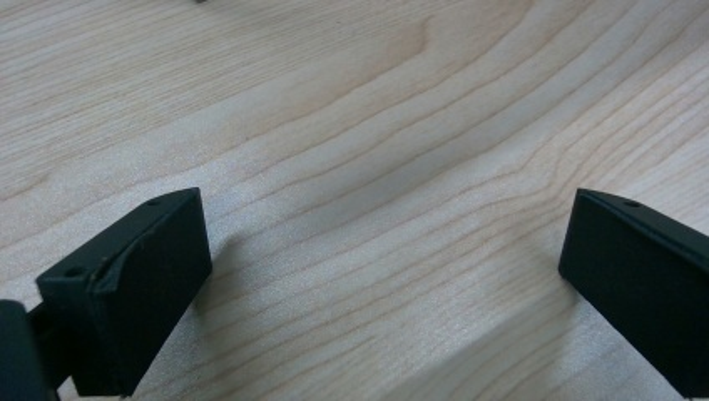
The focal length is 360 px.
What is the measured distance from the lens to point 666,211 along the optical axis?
0.454 ft

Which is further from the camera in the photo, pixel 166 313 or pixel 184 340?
pixel 184 340

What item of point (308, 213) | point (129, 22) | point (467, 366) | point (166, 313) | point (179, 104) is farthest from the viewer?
point (129, 22)

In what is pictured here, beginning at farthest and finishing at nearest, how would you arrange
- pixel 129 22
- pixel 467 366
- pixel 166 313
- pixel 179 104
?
1. pixel 129 22
2. pixel 179 104
3. pixel 467 366
4. pixel 166 313

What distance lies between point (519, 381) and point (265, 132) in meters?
0.13

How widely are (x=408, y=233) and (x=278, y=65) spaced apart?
0.10 meters

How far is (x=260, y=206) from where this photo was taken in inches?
5.38

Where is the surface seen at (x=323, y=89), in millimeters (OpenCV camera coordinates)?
(-13, -49, 161)

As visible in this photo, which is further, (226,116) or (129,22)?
(129,22)

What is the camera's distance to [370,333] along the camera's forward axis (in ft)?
0.39

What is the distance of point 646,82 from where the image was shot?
16.5cm

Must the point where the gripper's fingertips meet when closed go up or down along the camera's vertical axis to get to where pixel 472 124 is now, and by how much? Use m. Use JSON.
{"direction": "up", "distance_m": 0.039}

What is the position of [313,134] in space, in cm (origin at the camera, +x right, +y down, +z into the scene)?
(-1.6, -2.7, 15.1)

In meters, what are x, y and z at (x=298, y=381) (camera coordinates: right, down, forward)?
(-0.017, 0.057, 0.112)

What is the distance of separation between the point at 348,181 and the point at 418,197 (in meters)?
0.03

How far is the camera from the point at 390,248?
131mm

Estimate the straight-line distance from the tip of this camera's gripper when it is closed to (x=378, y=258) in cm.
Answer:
2.2

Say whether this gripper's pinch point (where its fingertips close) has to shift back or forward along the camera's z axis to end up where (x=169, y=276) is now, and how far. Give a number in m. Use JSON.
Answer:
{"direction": "back", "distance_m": 0.037}

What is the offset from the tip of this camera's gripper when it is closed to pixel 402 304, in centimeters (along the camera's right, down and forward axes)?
(0.6, 2.9, 1.0)

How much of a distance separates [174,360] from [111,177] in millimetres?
76

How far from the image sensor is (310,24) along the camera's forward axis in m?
0.18

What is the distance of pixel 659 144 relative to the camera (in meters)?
0.15

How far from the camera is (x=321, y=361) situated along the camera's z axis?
11.5 cm

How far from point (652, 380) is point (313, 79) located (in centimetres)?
16.0

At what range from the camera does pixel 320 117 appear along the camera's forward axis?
0.15 meters

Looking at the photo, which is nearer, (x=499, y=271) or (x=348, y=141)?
(x=499, y=271)

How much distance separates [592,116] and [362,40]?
0.11m
